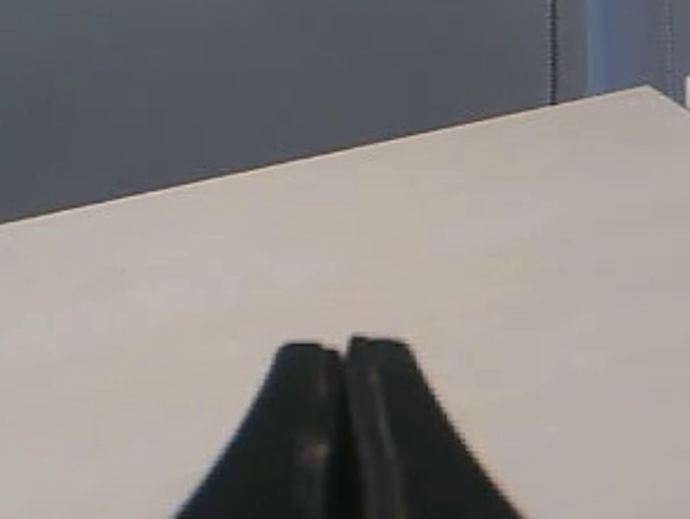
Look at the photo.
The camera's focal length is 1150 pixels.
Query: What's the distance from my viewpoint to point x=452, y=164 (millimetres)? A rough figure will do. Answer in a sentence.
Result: Point x=452, y=164 sits about 680 mm away.
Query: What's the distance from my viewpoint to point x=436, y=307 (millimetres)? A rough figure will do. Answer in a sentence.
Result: Point x=436, y=307 sits about 550 mm away.
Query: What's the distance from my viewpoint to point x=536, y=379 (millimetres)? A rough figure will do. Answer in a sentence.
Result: Point x=536, y=379 sits about 493 mm away.
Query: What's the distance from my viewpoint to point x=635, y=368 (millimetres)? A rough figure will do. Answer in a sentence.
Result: Point x=635, y=368 sits about 491 mm away.
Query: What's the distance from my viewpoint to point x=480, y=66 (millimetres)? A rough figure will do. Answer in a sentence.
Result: Point x=480, y=66 sits about 943 mm away.
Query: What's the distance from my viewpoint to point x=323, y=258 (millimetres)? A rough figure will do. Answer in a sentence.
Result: Point x=323, y=258 sits about 602 mm away.
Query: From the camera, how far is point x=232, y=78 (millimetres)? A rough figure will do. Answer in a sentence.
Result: Its depth is about 919 mm.
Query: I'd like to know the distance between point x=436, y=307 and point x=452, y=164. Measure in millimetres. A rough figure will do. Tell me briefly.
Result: Just about 153 mm.
